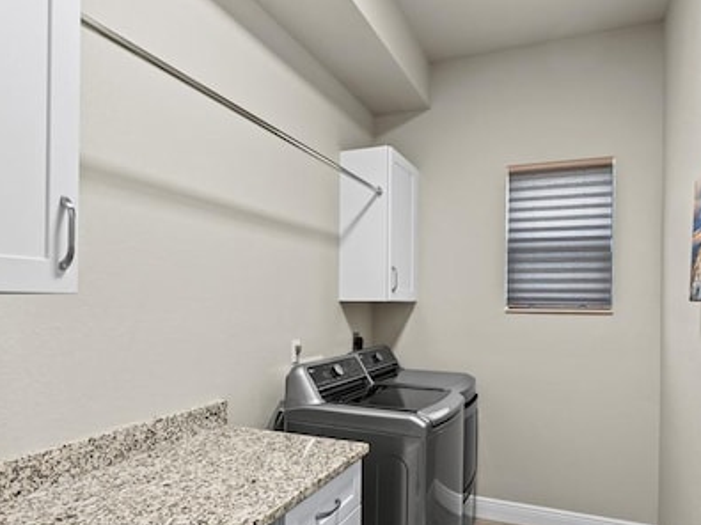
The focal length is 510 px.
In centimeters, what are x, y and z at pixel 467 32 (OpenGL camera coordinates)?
(67, 131, -304)

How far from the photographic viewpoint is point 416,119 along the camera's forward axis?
344cm

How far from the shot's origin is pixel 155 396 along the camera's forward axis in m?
1.63

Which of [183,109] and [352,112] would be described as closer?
[183,109]

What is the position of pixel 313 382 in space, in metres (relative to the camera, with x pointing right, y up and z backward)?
(-0.16, -0.52, -2.14)

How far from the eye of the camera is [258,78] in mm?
2277

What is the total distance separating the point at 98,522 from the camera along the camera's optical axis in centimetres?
105

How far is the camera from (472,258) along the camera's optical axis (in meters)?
3.21

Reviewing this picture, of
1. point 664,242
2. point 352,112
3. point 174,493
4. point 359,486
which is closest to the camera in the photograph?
point 174,493

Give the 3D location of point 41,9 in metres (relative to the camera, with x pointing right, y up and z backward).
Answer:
(-0.59, 0.48, -1.01)

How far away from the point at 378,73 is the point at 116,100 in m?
1.68

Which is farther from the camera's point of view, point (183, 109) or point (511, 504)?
point (511, 504)

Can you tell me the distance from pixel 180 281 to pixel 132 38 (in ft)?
2.56

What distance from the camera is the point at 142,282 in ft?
5.29

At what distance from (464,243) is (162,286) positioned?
2069 millimetres

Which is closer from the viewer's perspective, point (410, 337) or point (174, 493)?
point (174, 493)

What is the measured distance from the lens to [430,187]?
11.1 ft

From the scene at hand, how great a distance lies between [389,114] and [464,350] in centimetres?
165

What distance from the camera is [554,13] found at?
9.34 ft

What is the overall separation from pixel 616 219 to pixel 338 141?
5.43 feet

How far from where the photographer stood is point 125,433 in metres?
1.48

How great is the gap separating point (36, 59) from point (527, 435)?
2.97 meters

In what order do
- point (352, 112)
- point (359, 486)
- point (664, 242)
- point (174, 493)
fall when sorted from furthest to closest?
point (352, 112) > point (664, 242) > point (359, 486) > point (174, 493)
